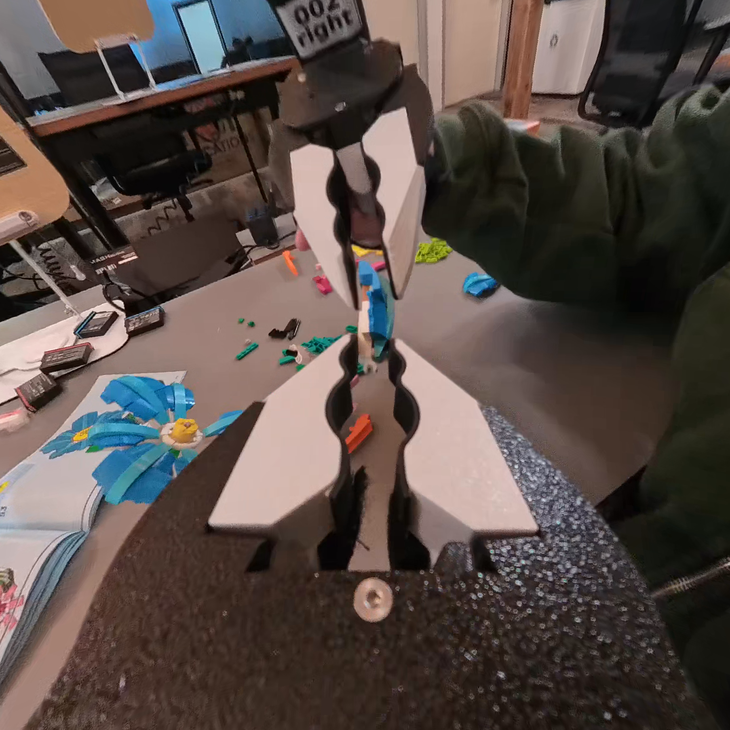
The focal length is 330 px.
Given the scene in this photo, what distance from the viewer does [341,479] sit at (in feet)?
0.236

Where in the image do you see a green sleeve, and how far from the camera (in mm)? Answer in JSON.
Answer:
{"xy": [569, 203], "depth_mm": 279}

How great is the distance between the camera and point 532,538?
6.1 cm

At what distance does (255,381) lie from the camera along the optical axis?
38.9 centimetres

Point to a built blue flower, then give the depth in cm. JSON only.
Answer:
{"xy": [149, 430], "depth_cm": 23.5}

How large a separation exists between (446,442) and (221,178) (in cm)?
426.1

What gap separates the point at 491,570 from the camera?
5.7 centimetres

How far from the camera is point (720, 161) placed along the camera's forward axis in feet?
0.784

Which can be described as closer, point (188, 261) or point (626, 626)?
point (626, 626)

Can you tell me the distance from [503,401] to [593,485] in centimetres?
9.7

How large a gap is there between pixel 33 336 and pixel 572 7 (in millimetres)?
5018

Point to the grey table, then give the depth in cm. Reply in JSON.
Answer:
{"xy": [506, 363], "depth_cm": 34.2}

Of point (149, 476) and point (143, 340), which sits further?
point (143, 340)

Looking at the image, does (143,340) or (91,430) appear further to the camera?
(143,340)

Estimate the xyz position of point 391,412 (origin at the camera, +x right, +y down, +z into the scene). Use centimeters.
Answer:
(2.8, 4.9, 32.4)

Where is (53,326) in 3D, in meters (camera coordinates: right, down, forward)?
(-0.515, -0.062, 0.552)

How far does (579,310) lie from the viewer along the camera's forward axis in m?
0.378

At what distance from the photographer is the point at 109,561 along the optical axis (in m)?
0.270

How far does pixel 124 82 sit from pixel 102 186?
1460 mm

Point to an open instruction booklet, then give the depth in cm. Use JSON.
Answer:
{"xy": [32, 510], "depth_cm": 30.4}

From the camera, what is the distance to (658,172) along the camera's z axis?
267 mm
